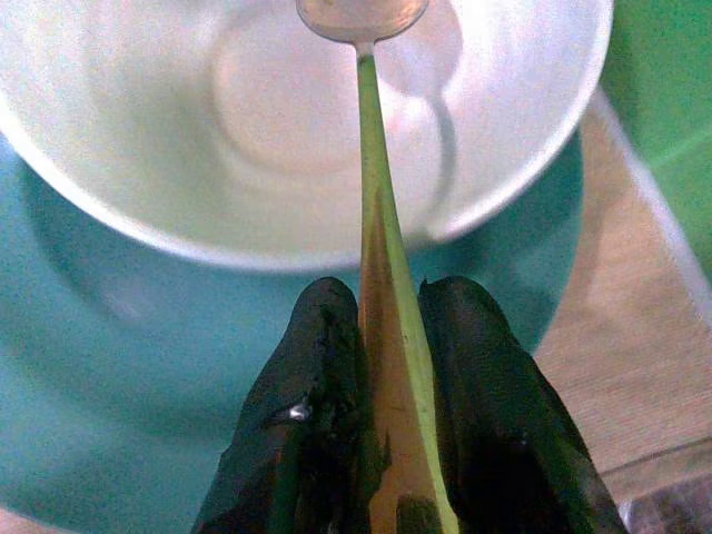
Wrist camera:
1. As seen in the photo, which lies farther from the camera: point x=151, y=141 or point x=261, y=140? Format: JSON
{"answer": "point x=261, y=140"}
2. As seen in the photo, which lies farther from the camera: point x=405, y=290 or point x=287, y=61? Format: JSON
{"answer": "point x=287, y=61"}
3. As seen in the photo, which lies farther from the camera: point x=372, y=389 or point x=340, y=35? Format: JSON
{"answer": "point x=340, y=35"}
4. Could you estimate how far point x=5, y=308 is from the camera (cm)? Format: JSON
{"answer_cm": 13.6}
